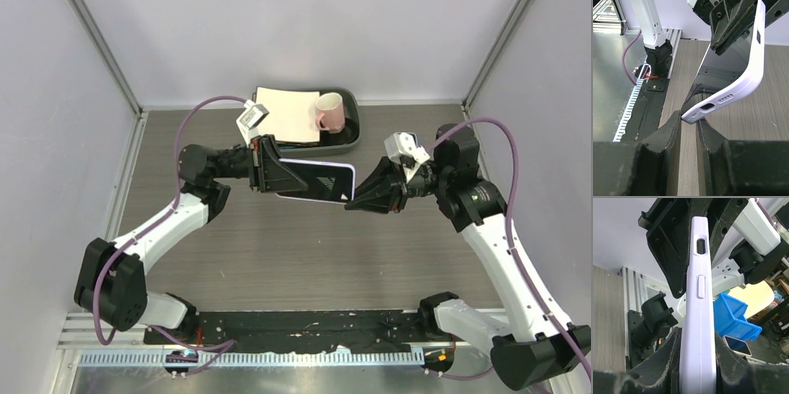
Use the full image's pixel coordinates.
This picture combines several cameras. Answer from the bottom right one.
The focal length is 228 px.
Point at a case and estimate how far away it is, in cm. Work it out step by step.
Position in the image: (699, 303)
Endpoints: (683, 328), (713, 328)
Size in pixels = 713 - 683 = 30 px
Real size ≈ 1.2 cm
Depth = focal length × real size / size in pixels = 228 × 1.2 / 30 = 9.1 cm
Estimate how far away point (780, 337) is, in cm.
402.9
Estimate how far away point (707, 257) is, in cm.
12.8
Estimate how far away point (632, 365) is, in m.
0.083
